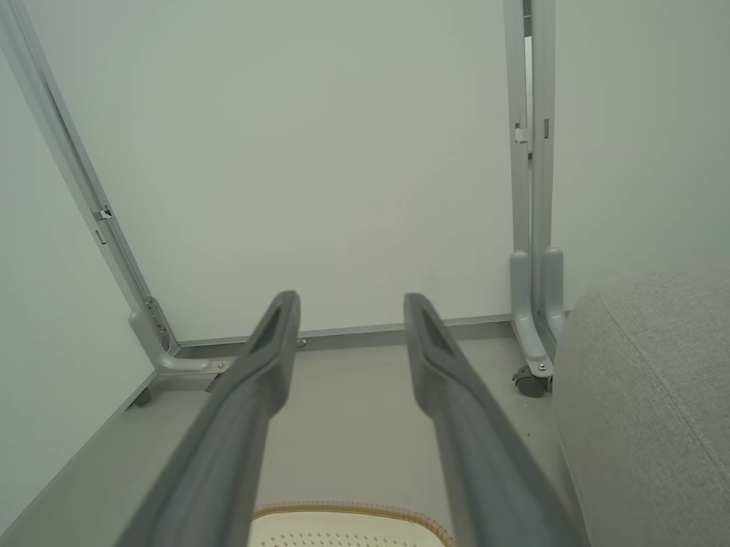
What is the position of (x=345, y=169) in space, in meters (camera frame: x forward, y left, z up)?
(0.789, 0.042, 0.220)

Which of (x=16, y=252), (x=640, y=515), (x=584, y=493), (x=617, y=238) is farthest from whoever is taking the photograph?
(x=617, y=238)

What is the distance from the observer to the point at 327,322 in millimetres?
957

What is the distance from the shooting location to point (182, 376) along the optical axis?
3.112 feet

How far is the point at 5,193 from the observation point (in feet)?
2.032

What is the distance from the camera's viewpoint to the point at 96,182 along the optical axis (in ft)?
2.767

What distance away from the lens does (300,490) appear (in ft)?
2.135

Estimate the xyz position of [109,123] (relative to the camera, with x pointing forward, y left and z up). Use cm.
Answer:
(79.6, 58.6, 34.5)

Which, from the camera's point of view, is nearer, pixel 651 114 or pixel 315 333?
pixel 651 114

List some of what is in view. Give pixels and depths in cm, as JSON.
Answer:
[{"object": "seat", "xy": [673, 395], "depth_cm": 31.2}]

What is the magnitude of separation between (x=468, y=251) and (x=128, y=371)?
0.843 metres

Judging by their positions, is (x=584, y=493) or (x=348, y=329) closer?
(x=584, y=493)

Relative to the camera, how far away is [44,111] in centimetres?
70.7

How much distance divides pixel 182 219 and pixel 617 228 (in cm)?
95.7

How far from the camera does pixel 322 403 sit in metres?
0.836

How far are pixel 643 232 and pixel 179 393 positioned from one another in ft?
3.735

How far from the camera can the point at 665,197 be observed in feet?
2.407

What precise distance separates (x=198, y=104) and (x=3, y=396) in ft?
2.179
